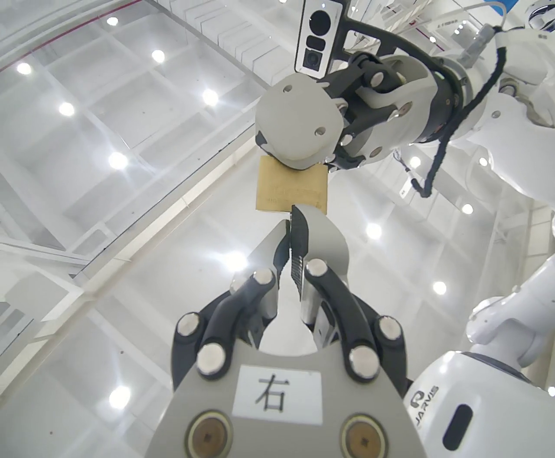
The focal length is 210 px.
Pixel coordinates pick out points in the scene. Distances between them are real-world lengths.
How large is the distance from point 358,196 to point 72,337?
416.8cm

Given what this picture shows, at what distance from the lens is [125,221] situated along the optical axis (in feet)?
7.886

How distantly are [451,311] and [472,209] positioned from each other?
6.577 ft

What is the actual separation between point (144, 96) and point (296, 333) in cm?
394.2

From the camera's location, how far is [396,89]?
13.0 centimetres

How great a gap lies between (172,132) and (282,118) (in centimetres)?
339.5

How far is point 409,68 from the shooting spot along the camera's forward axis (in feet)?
0.450

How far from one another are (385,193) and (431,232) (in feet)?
3.422

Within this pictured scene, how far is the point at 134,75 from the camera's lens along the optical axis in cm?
295.0

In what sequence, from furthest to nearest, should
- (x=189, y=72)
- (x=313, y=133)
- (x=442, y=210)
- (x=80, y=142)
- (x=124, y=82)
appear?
(x=442, y=210)
(x=189, y=72)
(x=124, y=82)
(x=80, y=142)
(x=313, y=133)

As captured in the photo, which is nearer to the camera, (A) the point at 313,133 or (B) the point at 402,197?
(A) the point at 313,133

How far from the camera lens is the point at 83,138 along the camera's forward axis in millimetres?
2544

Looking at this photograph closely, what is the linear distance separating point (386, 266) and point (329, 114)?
3575 mm

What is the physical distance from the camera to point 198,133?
3034 mm

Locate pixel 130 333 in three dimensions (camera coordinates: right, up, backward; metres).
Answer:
(-1.634, -1.273, -2.162)

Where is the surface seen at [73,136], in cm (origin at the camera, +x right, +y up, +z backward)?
(-270.8, 108.4, -251.7)

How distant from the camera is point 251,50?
11.198 feet

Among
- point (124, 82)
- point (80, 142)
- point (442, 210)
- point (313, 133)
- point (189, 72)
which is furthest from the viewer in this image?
point (442, 210)

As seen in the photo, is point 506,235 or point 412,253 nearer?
point 412,253

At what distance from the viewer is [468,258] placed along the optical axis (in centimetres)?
354.9

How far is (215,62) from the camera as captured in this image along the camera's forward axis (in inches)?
137.40

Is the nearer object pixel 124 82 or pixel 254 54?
pixel 124 82

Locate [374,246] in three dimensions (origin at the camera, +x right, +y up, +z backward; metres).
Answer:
(1.513, -0.444, -3.227)
